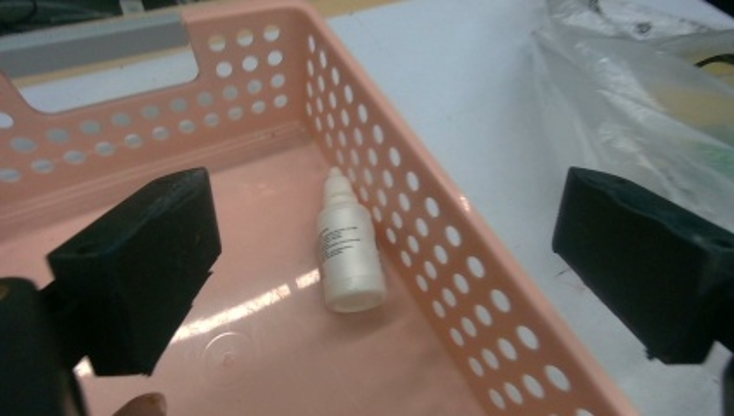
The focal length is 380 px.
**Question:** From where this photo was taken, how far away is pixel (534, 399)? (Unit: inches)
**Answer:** The depth is 5.5 in.

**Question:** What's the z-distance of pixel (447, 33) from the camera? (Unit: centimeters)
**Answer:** About 34.8 cm from the camera.

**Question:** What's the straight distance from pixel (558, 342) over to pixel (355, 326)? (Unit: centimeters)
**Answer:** Estimated: 10.1 cm.

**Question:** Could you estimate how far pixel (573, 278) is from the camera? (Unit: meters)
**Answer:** Close to 0.223 m.

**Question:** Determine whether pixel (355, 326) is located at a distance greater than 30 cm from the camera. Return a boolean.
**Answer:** False

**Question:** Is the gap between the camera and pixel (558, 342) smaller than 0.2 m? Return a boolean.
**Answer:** True

